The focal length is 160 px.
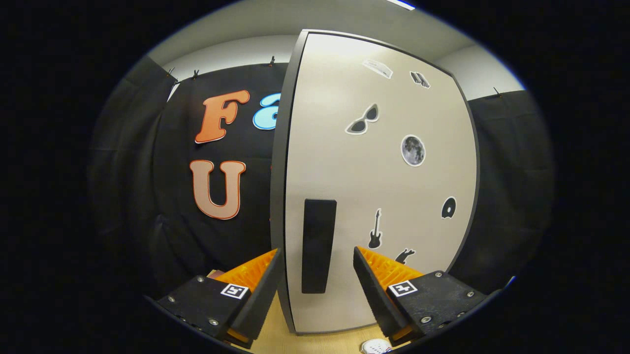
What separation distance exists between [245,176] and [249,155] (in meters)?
0.112

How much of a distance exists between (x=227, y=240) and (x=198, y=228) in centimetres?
21.1

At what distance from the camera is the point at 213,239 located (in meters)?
0.701

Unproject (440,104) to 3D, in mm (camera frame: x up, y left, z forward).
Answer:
(160, -214, 190)

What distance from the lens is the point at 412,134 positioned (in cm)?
18.3

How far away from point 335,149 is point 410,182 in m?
0.109

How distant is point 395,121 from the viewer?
17.9 centimetres

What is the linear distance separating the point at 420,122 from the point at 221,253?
1.037 metres

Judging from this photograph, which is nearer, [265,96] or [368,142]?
[368,142]

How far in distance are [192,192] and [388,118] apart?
3.101 ft

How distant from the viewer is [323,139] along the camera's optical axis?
171mm

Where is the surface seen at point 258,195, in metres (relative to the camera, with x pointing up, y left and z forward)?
(-0.066, 0.278, 0.702)

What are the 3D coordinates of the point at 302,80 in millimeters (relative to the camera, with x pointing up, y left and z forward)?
(150, 22, 165)

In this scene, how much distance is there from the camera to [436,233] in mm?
199

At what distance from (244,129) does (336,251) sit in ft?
2.463

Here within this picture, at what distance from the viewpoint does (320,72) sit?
0.167 meters

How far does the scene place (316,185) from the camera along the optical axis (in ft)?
0.566

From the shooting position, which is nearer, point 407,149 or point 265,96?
point 407,149

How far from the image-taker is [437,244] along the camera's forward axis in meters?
0.203

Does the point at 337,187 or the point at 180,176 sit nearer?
the point at 337,187

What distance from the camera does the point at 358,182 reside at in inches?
6.97
